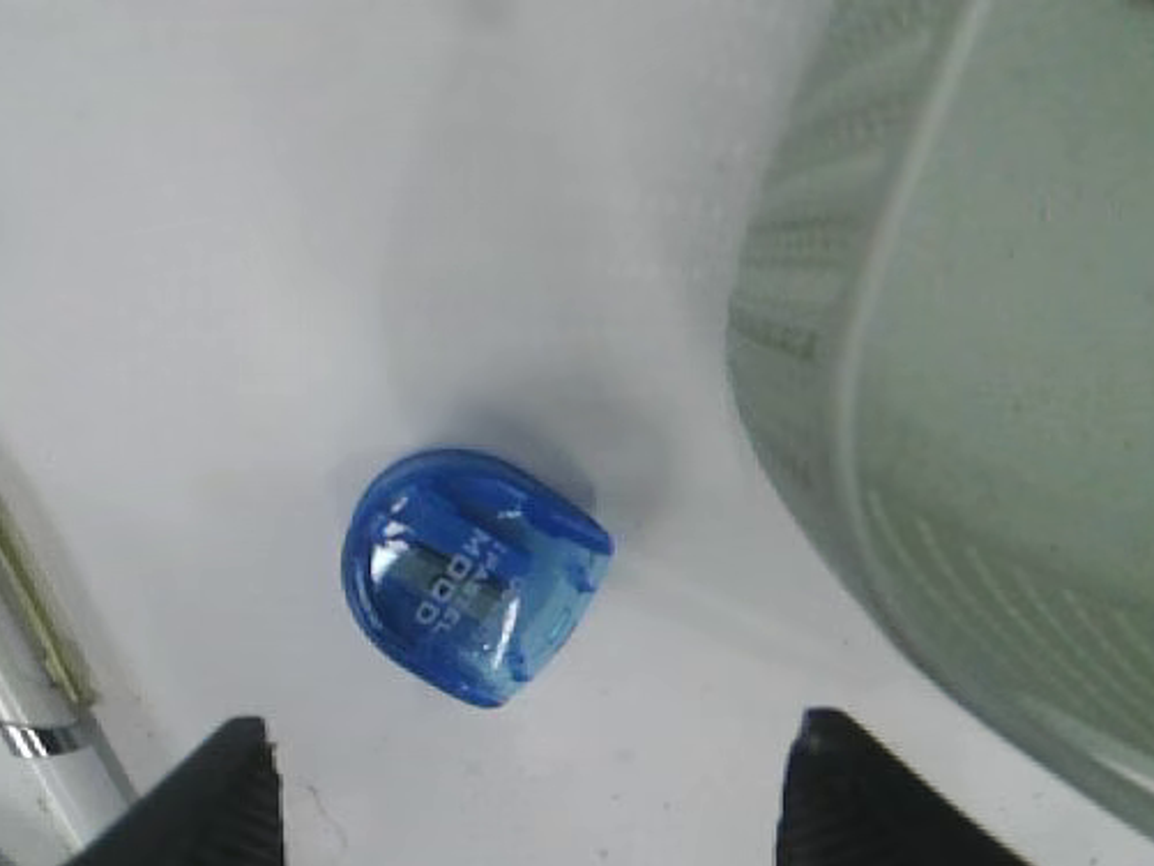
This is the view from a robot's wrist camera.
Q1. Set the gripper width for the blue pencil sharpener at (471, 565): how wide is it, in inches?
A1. 1.6 inches

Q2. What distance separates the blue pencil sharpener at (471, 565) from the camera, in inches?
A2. 7.0 inches

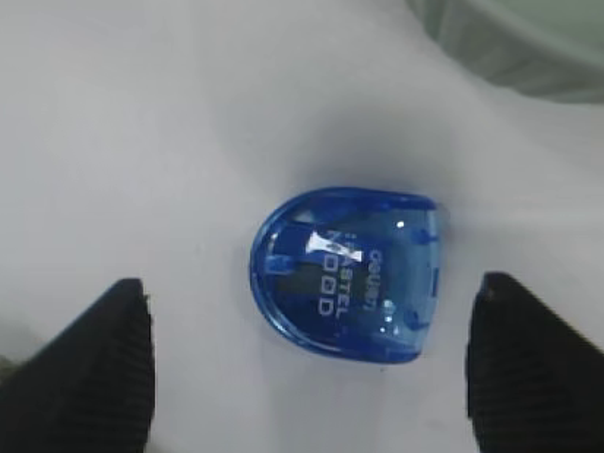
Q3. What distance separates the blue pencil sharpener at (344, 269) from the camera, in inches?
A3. 6.0 inches

